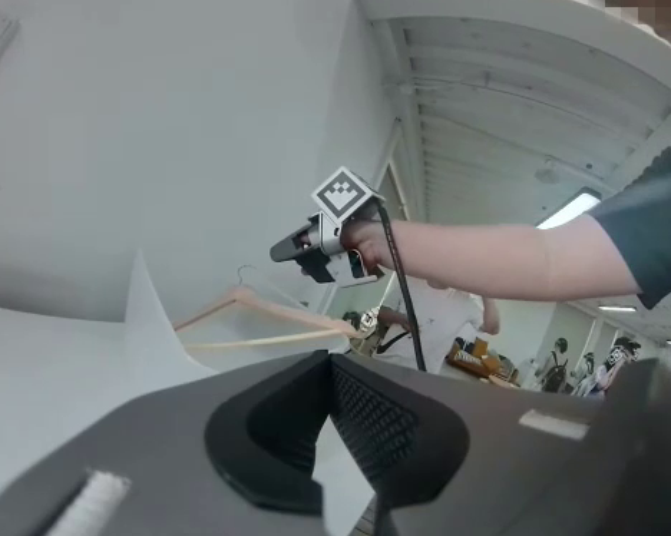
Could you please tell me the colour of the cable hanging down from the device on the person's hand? Black
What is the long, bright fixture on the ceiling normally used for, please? It is normally used to light up the room.
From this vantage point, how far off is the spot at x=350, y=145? 129.6 centimeters
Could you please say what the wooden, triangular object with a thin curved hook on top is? A clothes hanger
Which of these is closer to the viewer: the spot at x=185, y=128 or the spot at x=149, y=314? the spot at x=149, y=314
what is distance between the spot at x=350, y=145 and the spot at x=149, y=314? 143.0 centimeters
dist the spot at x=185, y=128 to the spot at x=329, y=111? 77.3 centimeters
